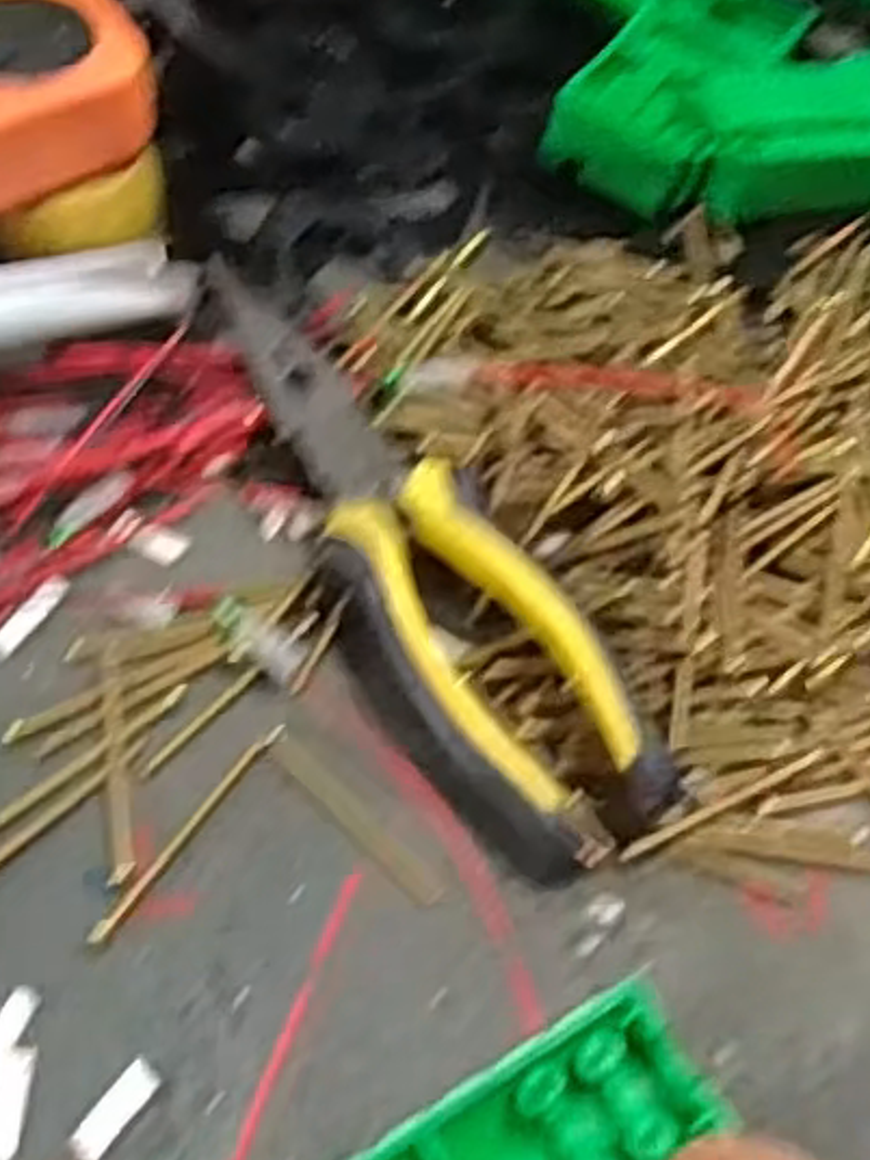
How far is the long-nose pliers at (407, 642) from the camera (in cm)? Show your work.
Opposite edges: (204, 269), (662, 815)
Physical size across the view ≈ 18.2 cm
Apparent size = √((662 - 204)² + (815 - 269)²) = 713 px
Focal length ≈ 1260 px
Depth = focal length × physical size / apparent size = 1260 × 18.2 / 713 = 32.2 cm
